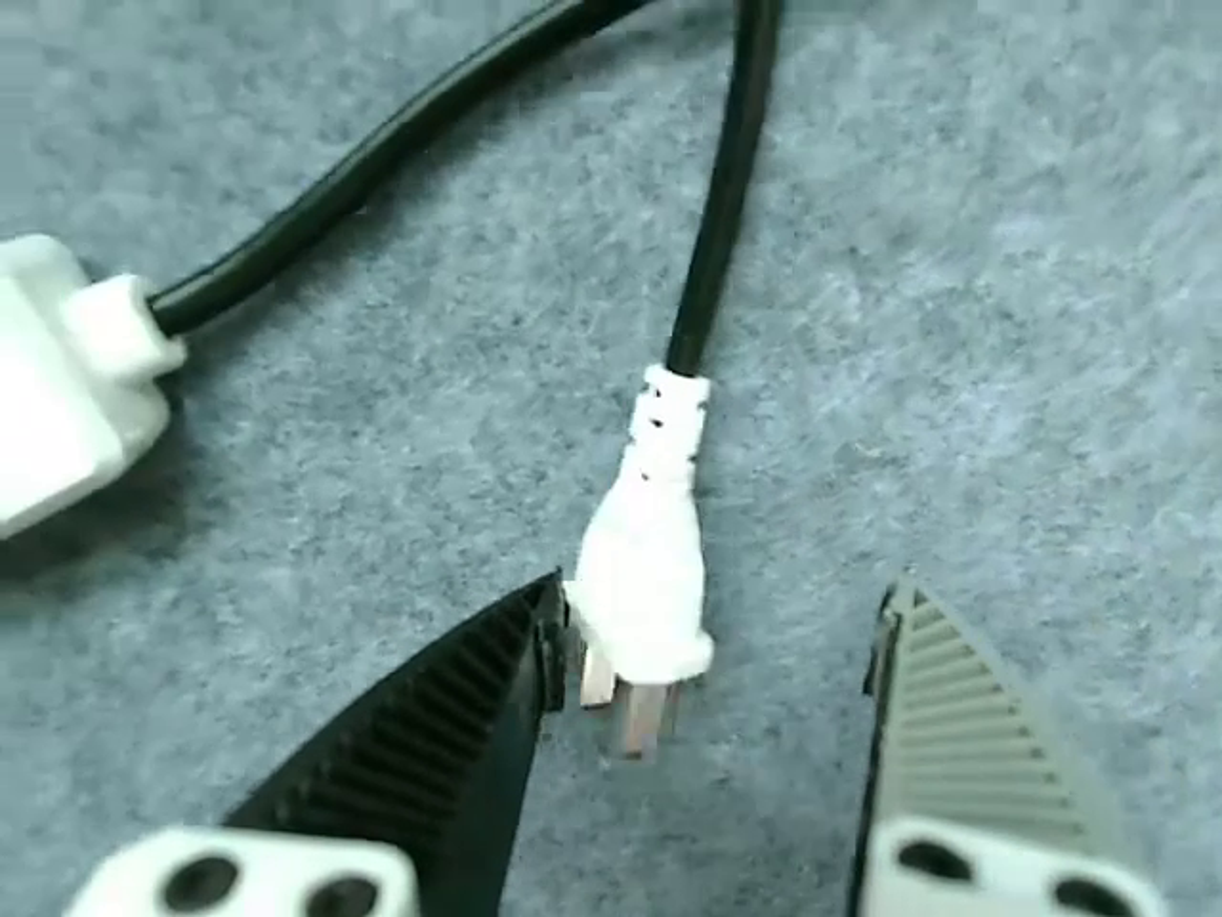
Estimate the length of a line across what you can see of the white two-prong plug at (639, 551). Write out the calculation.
Real size ≈ 4.9 cm
Edge pixels: (637, 398), (642, 753)
Size in pixels = sqrt((642 - 637)^2 + (753 - 398)^2) = 355 px
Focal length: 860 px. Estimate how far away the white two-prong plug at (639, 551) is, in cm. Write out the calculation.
Depth = focal length * real size / size in pixels = 860 * 4.9 / 355 = 11.9 cm
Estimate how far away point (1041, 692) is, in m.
0.143
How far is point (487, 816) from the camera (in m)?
0.092
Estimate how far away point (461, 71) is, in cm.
9.5
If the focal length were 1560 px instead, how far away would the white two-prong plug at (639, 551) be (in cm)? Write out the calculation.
Depth = focal length * real size / size in pixels = 1560 * 4.9 / 355 = 21.5 cm
